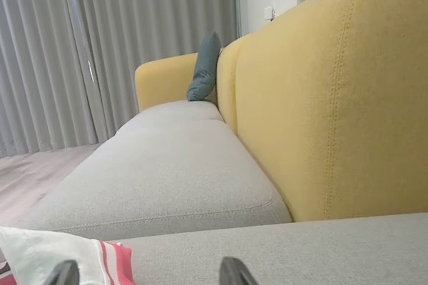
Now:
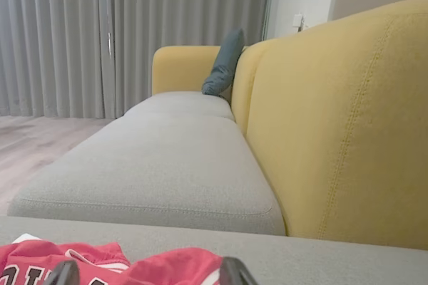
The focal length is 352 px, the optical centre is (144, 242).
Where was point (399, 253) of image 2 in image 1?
[410, 218]
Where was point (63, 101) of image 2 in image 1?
[56, 133]
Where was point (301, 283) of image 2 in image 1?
[310, 266]
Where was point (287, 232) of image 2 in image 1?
[292, 218]
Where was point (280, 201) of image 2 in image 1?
[280, 189]
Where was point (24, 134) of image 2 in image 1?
[23, 171]
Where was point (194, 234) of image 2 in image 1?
[194, 236]
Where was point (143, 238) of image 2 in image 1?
[142, 249]
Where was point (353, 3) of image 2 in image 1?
out of view
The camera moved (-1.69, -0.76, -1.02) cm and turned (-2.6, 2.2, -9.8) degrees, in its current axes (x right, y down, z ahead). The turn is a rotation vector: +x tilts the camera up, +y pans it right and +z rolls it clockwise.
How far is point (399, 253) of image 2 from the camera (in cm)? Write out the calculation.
Same point in image 1: (410, 218)
Lens distortion: too large to triangulate
Depth ≈ 43.9 cm
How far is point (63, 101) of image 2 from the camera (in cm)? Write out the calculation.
Same point in image 1: (56, 133)
Lens distortion: small
Without the rotation = (56, 133) rotated by (2.6, -2.2, 9.8) degrees = (62, 99)
Disparity in y = 99 − 101 = -2 px, too small to triangulate
Depth ≈ 379.5 cm
